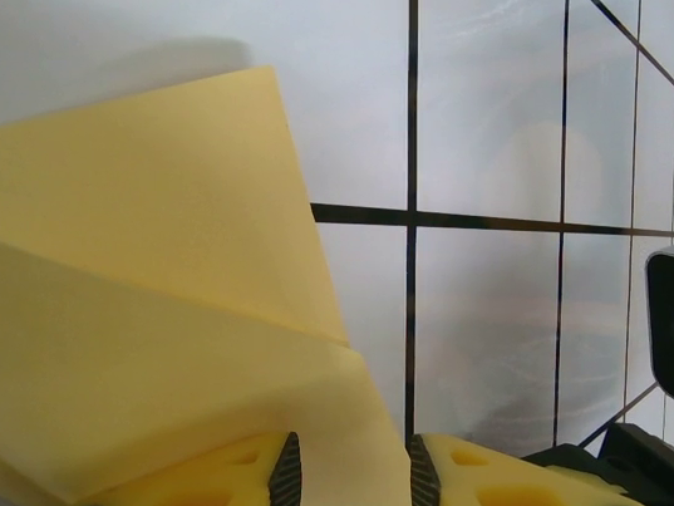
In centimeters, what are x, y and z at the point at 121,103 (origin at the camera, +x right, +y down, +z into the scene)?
(-3.3, -2.3, 7.6)

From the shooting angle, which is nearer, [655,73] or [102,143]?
[102,143]

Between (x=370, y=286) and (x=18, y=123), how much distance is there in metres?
0.075

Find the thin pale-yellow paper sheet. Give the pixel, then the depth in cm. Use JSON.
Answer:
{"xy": [137, 296], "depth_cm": 7.6}

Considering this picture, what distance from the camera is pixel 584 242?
21.7 cm

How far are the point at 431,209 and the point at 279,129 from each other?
5.3 centimetres

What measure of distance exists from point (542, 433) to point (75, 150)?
0.188 metres

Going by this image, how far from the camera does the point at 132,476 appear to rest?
7.5 cm

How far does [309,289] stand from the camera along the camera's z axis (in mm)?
102

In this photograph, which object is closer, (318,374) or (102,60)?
(102,60)

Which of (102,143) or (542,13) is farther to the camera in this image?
(542,13)

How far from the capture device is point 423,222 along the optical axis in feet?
0.430

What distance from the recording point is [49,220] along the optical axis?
0.225 feet

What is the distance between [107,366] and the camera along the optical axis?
0.238 ft

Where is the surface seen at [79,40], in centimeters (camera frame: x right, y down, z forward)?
(-3.7, -3.0, 7.2)

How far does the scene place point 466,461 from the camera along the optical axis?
77mm

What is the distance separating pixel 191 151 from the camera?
0.084 metres

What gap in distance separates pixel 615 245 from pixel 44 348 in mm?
258
